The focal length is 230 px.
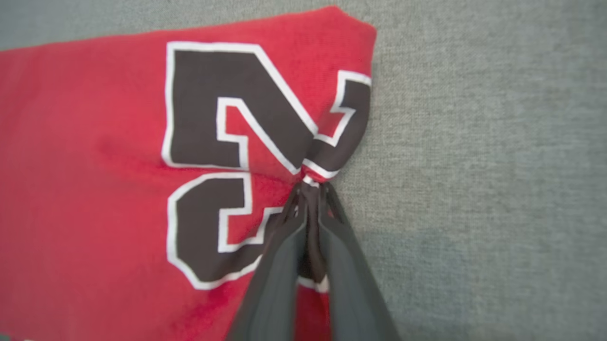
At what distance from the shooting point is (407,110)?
92 mm

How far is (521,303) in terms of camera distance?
76 mm

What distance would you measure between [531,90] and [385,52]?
5.5 centimetres

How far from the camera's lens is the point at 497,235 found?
8.0cm

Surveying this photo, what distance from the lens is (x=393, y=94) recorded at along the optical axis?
0.10m

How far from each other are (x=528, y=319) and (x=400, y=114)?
0.08 metres

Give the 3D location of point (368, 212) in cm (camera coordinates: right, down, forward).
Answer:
(2.6, 1.7, 9.1)

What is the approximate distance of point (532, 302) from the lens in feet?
0.25

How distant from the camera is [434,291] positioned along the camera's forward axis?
0.08 m

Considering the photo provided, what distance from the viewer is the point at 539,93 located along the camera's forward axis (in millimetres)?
82

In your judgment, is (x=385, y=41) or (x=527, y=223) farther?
(x=385, y=41)

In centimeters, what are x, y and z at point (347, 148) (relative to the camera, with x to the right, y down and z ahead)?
(1.7, -0.8, 9.0)

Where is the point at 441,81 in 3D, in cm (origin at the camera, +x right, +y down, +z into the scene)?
(5.4, -3.4, 9.1)

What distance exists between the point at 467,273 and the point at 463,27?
0.10m

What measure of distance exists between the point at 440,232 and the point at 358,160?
0.04 meters

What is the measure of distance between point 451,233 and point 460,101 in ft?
0.16

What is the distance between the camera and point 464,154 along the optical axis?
0.09 m

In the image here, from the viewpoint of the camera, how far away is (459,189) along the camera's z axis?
8.4 centimetres

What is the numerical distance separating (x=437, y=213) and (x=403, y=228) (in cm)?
1.3
